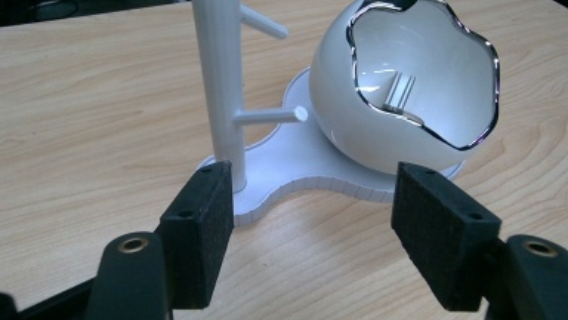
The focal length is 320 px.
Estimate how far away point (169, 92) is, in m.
0.30
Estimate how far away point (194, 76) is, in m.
0.32
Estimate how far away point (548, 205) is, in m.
0.26
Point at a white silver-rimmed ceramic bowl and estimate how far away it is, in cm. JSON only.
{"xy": [406, 68], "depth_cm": 26.7}
